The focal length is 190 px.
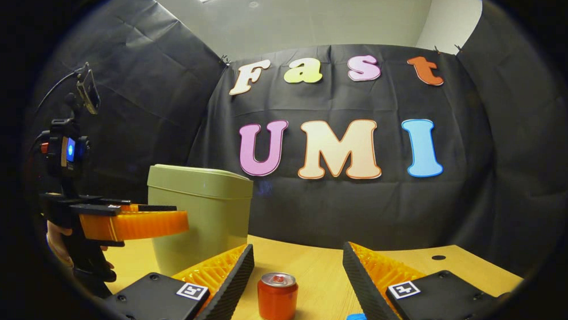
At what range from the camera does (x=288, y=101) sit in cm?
100.6

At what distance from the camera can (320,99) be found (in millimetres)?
932

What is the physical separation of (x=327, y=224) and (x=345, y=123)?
0.542 metres

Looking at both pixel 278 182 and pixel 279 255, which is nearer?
pixel 279 255

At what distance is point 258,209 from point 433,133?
3.192ft

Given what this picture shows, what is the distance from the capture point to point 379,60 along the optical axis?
0.870 meters

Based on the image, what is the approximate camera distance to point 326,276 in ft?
1.381

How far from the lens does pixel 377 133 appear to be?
0.757m

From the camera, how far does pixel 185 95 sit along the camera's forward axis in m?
0.954

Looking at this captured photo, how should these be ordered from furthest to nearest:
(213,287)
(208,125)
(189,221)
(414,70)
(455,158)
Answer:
(208,125), (414,70), (455,158), (189,221), (213,287)

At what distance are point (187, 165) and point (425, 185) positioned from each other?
1.281 meters

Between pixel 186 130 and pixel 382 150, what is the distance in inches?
43.57

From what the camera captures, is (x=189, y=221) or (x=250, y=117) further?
(x=250, y=117)

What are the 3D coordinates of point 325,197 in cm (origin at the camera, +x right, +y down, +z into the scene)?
(18.0, 18.6, 77.4)

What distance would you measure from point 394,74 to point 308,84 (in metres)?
0.533

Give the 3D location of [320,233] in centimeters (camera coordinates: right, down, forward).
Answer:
(15.9, 37.4, 74.2)

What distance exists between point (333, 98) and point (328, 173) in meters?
0.463

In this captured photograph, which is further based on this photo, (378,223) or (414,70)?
(414,70)

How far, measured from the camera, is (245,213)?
1.302 feet

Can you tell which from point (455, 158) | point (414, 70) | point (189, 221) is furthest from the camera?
point (414, 70)

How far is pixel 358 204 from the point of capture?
0.708m

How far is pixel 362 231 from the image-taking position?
0.669 m

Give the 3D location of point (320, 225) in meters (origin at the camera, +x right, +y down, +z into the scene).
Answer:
(0.159, 0.328, 0.751)
